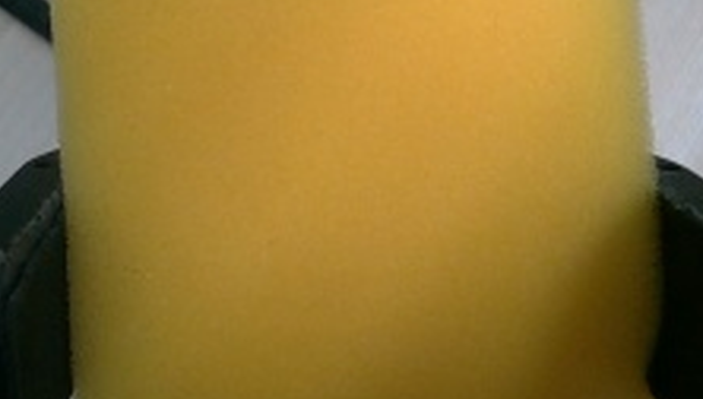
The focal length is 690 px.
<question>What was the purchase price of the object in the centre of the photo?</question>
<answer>The photo cannot show this.</answer>
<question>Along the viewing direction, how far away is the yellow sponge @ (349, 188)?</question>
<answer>0.079 m</answer>
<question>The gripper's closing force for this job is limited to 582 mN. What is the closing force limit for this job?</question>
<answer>582 mN</answer>
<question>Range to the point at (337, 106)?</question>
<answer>0.078 m</answer>
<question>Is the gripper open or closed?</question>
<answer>The gripper is open, with its dark fingers apart on either side of the object.</answer>
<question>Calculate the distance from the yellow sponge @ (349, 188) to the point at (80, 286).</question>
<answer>0.034 m</answer>
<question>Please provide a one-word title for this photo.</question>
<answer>Closeup</answer>
